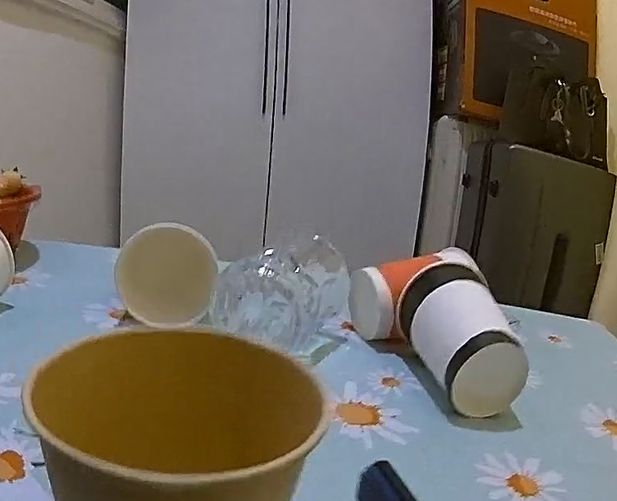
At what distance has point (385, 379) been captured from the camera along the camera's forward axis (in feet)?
1.06

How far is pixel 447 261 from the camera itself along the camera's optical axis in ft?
1.28

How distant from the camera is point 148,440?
0.14 m

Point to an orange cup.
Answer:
[389, 300]

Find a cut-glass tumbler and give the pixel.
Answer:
(283, 292)

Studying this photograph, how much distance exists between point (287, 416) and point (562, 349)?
0.41m

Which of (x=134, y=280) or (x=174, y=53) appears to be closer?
(x=134, y=280)

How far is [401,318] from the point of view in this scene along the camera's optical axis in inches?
14.05

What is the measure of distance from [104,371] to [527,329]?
17.78 inches

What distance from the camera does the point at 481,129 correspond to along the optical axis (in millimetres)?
1359

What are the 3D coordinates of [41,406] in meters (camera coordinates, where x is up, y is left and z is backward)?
(-0.035, 0.060, -0.097)

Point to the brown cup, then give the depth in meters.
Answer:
[178, 495], 0.076 meters

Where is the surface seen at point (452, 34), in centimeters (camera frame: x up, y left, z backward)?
(66.4, -47.8, -140.5)

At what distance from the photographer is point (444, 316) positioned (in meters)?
0.31

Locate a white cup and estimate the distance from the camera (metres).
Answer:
(466, 344), 0.281 metres

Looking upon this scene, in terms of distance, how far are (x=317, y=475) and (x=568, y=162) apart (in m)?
1.13

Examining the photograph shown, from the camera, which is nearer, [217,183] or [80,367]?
[80,367]

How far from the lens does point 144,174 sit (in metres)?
1.63

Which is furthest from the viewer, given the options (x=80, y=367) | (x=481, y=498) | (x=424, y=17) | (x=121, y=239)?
(x=121, y=239)

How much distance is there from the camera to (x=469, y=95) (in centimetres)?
130.7

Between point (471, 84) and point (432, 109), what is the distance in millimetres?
310
